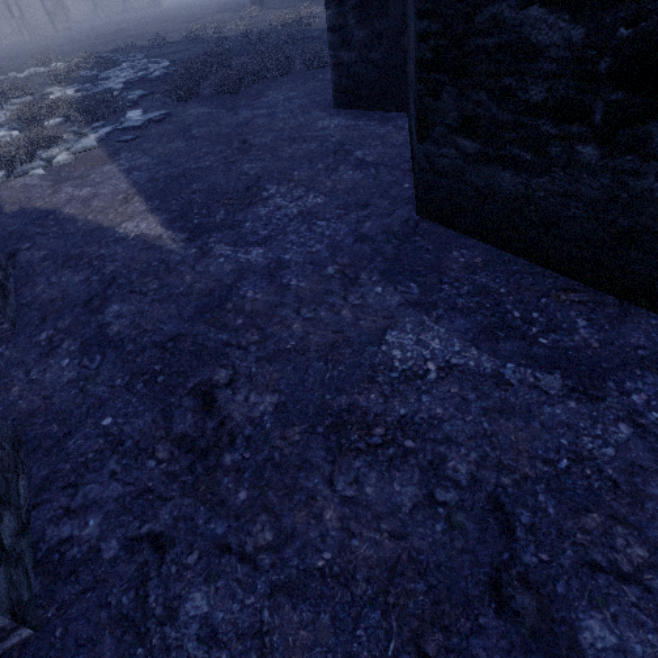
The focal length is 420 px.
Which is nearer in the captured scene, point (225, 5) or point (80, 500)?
point (80, 500)

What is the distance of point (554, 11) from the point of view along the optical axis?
2.05 m

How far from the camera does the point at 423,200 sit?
352cm

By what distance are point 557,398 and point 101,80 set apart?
15.7 m

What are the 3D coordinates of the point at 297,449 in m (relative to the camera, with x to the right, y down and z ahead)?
(-0.16, 0.59, 2.13)

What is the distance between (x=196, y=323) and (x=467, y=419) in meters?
1.89

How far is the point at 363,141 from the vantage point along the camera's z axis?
5.21m

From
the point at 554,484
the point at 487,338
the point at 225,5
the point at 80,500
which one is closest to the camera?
the point at 554,484

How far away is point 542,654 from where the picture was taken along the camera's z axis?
1473 millimetres

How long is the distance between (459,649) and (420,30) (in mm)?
3313

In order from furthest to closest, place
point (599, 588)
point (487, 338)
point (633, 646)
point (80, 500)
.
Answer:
1. point (487, 338)
2. point (80, 500)
3. point (599, 588)
4. point (633, 646)

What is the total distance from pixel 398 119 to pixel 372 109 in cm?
68

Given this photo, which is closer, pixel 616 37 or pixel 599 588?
pixel 599 588

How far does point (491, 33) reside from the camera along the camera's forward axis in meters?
2.35

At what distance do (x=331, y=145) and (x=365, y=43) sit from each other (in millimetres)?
1661

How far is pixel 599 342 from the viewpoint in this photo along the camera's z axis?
7.84 ft

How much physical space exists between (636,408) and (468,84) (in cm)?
209

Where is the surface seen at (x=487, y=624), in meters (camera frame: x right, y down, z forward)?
(0.54, 1.02, 1.55)

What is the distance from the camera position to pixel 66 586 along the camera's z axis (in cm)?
179

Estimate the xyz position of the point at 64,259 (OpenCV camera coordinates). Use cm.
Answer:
(-259, -68, 395)

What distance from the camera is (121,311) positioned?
318 cm

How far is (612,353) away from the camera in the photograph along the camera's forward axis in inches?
91.4

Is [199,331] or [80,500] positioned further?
[199,331]
